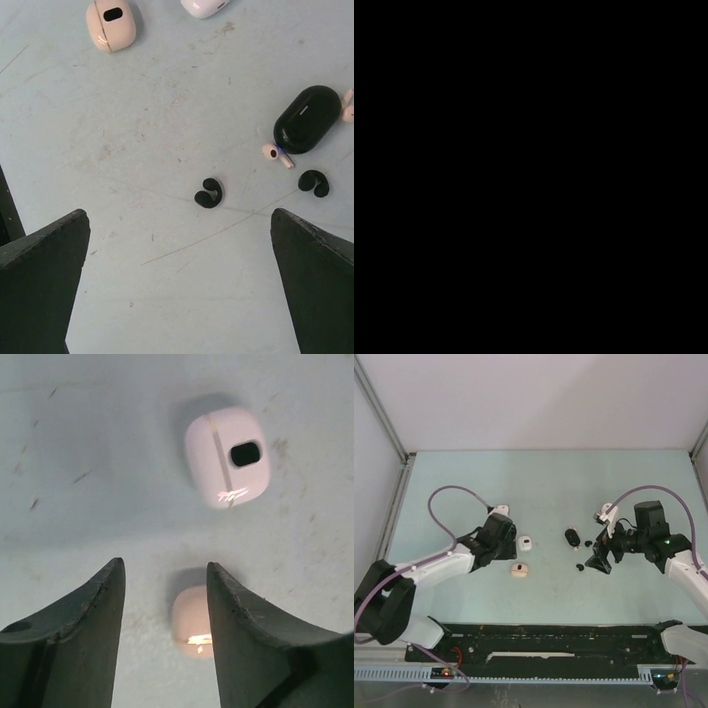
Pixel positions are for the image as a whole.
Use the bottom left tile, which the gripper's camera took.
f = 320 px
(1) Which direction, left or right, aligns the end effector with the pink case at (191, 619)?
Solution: right
